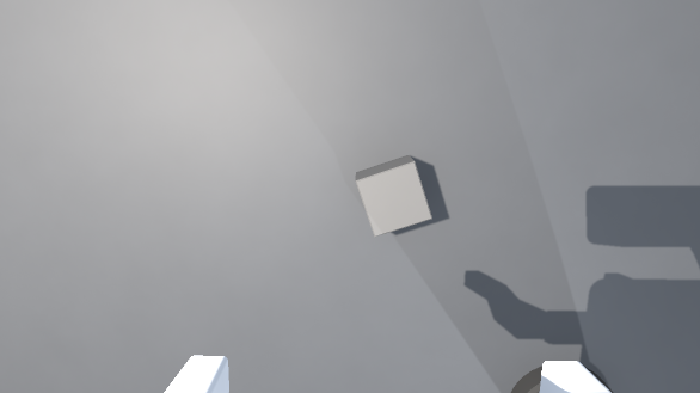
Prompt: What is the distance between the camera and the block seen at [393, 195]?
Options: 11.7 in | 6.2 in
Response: 11.7 in

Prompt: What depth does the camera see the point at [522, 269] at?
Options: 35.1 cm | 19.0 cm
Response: 35.1 cm

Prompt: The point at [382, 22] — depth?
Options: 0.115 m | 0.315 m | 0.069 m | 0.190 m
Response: 0.315 m

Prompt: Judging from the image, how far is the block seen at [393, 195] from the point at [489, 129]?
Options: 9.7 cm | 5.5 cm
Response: 9.7 cm

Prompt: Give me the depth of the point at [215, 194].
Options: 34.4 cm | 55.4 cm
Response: 34.4 cm

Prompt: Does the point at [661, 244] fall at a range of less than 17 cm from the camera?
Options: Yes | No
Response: No

